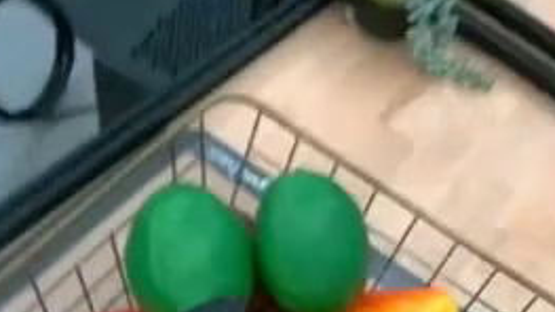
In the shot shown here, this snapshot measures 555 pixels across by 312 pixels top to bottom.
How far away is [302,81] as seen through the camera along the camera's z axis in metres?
0.61

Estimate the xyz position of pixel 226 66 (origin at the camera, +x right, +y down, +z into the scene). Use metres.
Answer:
(-0.038, -0.073, 0.592)

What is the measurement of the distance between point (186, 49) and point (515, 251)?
60.0 cm

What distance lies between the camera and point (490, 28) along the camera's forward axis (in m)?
0.68

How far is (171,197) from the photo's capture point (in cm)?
38.2

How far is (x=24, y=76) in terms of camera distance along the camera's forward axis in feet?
5.33

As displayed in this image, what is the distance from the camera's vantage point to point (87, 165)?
0.51m

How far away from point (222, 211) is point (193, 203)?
1.6 centimetres

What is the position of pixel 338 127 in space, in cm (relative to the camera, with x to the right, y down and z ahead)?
(5.4, -2.4, 58.8)

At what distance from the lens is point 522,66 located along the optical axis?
0.66 meters

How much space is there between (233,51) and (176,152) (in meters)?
0.11

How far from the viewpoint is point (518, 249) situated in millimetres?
536

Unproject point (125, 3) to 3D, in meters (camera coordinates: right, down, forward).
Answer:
(-0.353, -0.366, 1.792)

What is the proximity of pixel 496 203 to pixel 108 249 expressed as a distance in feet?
1.01

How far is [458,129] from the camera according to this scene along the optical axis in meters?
0.61

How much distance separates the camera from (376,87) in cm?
62.3

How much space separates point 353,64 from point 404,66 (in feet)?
0.16
